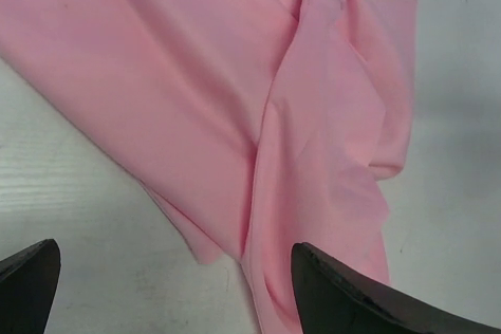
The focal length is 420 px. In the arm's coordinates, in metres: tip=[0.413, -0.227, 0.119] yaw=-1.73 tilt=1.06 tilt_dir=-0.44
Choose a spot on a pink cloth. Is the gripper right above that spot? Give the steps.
Pink cloth: pixel (252, 98)
Going straight down, the gripper lands at: (105, 248)
Offset right in the image ≈ 0.099 m
Offset up in the image ≈ 0.104 m
Image right, in the arm's axes = (cos(yaw), sin(yaw)) = (cos(-1.73), sin(-1.73)) = (-0.159, -0.987)
Image up, in the arm's axes = (-sin(yaw), cos(yaw)) = (0.987, -0.159)
Move = offset right * image right + offset up * image up = 0.099 * (-0.159, -0.987) + 0.104 * (0.987, -0.159) = (0.087, -0.114) m
New position = tip + move = (0.413, -0.227) + (0.087, -0.114) = (0.500, -0.341) m
Length of the move = sqrt(0.087^2 + (-0.114)^2) = 0.143 m
Lined up (within 0.02 m)? 0.143 >= 0.02, so no
